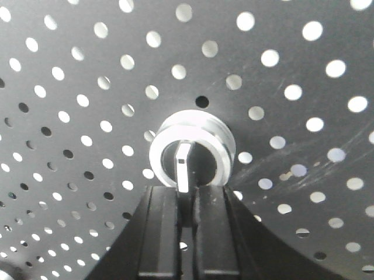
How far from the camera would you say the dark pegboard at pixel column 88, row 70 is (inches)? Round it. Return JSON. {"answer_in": 5}
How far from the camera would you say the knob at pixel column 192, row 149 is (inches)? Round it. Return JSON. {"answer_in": 4}
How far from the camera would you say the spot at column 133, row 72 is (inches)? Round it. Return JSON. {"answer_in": 5}
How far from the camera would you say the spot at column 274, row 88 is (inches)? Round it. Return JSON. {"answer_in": 5}
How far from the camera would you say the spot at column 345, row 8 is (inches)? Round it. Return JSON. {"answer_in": 4}
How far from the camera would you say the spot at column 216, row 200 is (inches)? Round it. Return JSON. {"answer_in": 4}
